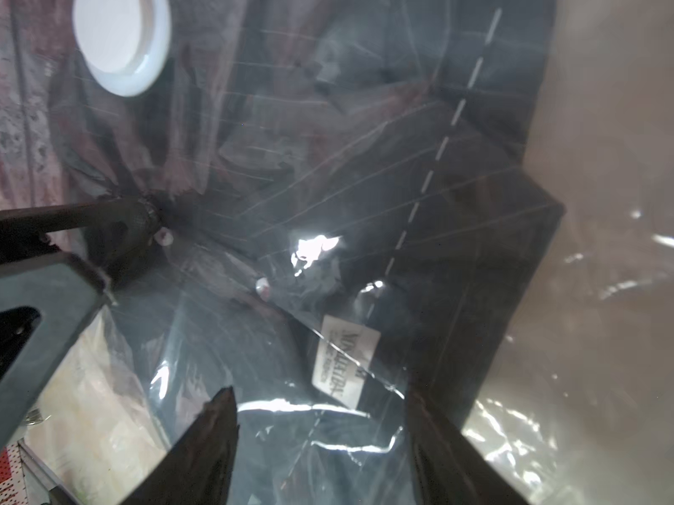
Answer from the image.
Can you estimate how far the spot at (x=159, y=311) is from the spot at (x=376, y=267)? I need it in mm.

135 millimeters

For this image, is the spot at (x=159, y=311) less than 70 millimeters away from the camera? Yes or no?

no

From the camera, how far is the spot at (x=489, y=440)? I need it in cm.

11.4 centimeters from the camera.

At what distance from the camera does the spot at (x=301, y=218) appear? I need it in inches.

Somewhere near 4.5 inches.

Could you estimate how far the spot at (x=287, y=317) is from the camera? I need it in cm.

It's 13.1 centimeters away.

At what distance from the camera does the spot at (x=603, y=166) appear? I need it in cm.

The depth is 9.0 centimeters.

